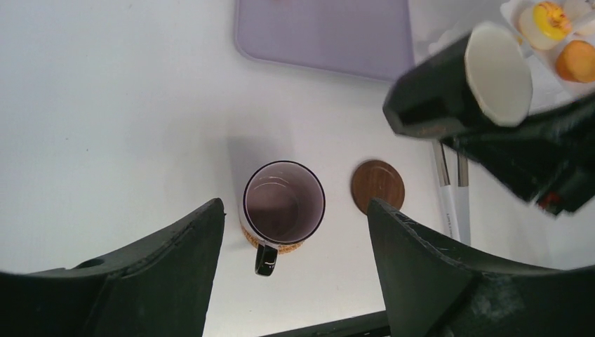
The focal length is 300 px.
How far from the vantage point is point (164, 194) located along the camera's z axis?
1.221ft

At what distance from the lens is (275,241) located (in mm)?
302

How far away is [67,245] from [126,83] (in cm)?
20.7

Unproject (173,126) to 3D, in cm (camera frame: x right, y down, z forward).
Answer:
(-16.4, -5.7, 39.3)

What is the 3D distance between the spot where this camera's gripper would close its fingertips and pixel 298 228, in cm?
22.1

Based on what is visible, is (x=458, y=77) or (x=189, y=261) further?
(x=458, y=77)

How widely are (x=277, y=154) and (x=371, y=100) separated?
18.6 centimetres

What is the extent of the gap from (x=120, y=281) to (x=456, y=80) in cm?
24.7

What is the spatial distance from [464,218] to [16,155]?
61.6cm

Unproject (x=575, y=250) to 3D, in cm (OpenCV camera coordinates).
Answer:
(50.7, 14.7, 54.7)

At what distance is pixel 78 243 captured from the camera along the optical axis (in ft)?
1.10

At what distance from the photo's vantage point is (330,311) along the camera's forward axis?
0.40 meters

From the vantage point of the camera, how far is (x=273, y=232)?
39.2cm

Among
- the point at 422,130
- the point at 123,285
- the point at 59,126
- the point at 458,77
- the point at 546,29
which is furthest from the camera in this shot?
the point at 546,29

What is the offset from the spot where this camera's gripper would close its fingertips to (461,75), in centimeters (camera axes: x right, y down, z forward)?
(12.4, -8.9, 7.6)

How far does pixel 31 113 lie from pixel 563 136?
0.52 meters

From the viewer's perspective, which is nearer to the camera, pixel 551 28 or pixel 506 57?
pixel 506 57

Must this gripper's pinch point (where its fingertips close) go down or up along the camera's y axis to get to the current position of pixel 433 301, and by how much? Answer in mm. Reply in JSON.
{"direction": "down", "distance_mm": 17}

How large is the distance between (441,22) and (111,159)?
0.61 m

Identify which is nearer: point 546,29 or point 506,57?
point 506,57

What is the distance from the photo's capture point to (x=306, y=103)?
17.99 inches

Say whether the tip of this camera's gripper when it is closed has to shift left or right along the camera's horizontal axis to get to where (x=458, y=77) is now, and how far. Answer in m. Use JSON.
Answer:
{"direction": "right", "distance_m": 0.123}

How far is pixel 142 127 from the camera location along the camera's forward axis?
0.38m

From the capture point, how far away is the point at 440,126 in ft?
0.86

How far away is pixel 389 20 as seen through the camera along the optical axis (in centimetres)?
53.8

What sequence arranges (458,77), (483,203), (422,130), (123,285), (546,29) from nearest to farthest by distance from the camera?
(123,285)
(458,77)
(422,130)
(546,29)
(483,203)

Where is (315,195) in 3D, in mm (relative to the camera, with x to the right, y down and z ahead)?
(18, 29, 340)
